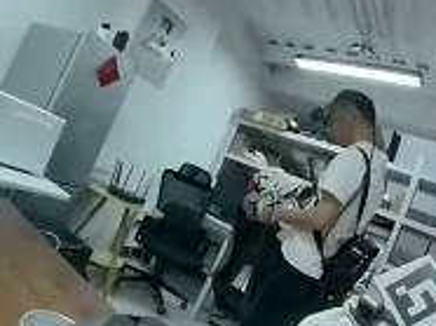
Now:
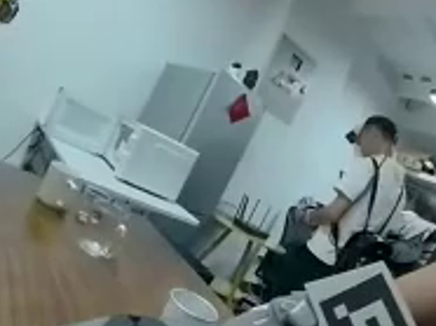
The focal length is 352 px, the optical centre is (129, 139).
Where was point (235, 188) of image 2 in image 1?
[108, 155]
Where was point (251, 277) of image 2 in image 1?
[132, 243]
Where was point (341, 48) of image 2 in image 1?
[210, 12]
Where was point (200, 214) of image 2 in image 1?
[71, 186]
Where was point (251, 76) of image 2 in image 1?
[122, 37]
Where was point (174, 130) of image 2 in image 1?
[39, 96]
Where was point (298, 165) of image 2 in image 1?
[170, 128]
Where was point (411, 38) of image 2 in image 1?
[279, 5]
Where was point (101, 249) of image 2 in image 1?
out of view
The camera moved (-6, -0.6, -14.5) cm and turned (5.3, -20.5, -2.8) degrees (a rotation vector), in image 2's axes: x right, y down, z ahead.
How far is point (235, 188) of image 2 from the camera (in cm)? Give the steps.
Match in image 1: (108, 155)
Lens distortion: small
With the camera's turn undone = (108, 155) rotated by (-5.3, 20.5, 2.8) degrees = (236, 192)
Shift in y = 192 - 188 = 4 px, too small to triangulate
Estimated depth ≈ 267.2 cm
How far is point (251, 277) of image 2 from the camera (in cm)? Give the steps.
Match in image 1: (132, 243)
Lens distortion: too large to triangulate
Estimated depth ≈ 282.5 cm
